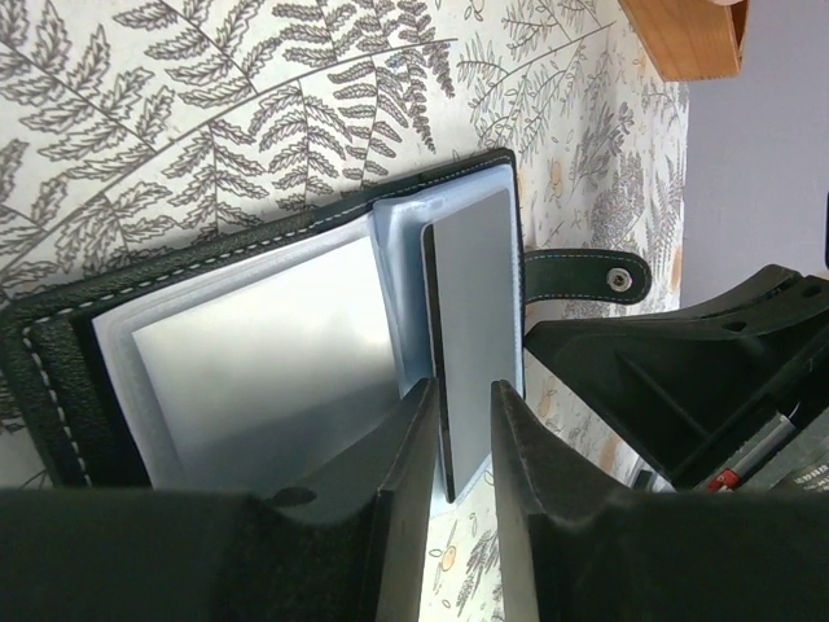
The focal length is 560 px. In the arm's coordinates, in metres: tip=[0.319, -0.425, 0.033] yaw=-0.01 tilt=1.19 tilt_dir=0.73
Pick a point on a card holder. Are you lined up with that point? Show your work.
Card holder: at (44, 333)
Going straight down, the gripper lands at: (397, 374)
Offset right in the image ≈ -0.087 m
Offset up in the image ≈ 0.030 m
Image right, in the arm's axes = (cos(yaw), sin(yaw)) = (cos(-0.01), sin(-0.01)) = (1.000, -0.010)
Image up, in the arm's axes = (-sin(yaw), cos(yaw)) = (0.010, 1.000)
Move = offset right × image right + offset up × image up = -0.087 × (1.000, -0.010) + 0.030 × (0.010, 1.000) = (-0.087, 0.031) m
New position = tip + move = (0.319, -0.425) + (-0.087, 0.031) = (0.232, -0.394) m
Distance to move = √((-0.087)² + 0.031²) = 0.092 m
Lined up (within 0.02 m)? 0.092 ≥ 0.02, so no
